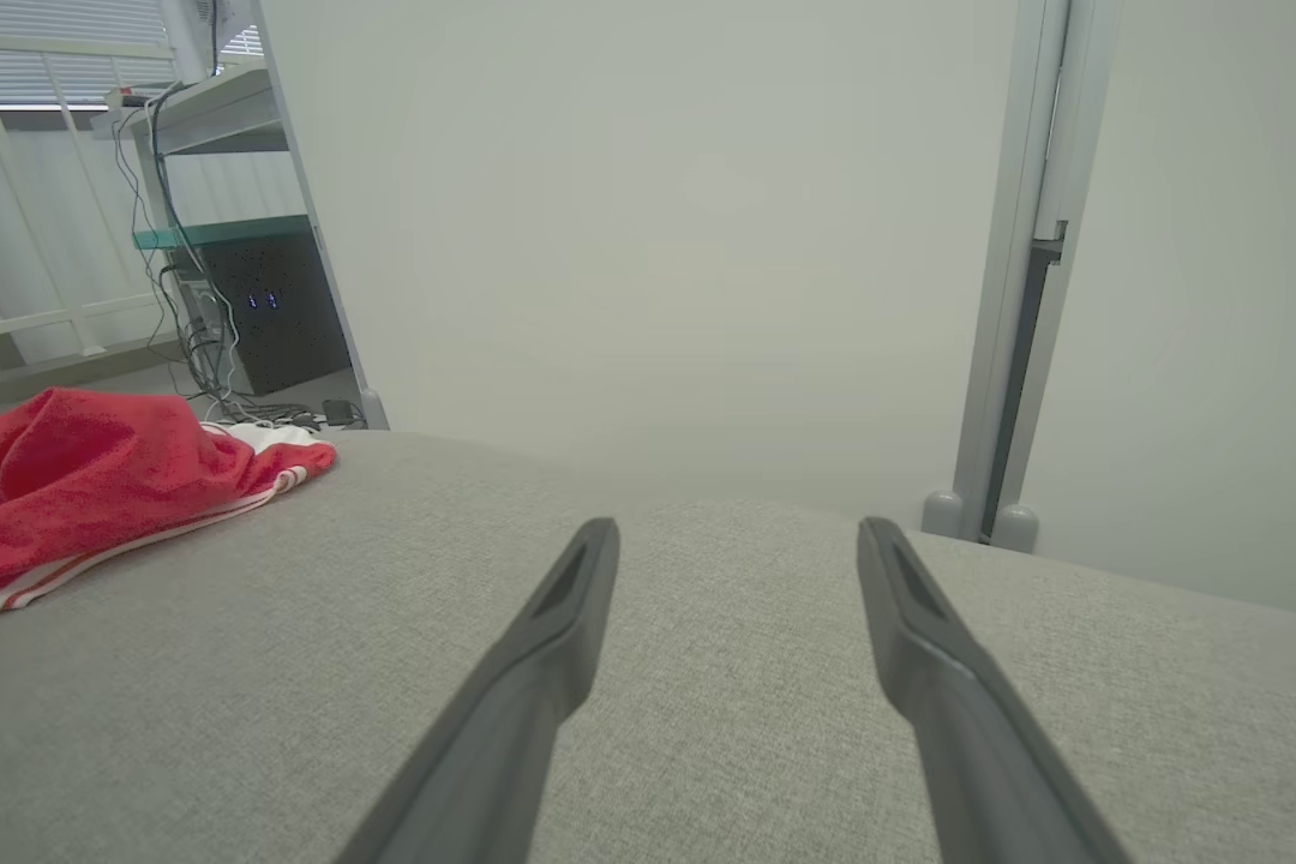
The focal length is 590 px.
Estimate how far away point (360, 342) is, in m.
0.974
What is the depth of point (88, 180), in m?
1.632
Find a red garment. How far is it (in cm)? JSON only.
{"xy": [97, 472], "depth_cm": 28.2}
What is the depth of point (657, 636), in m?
0.233
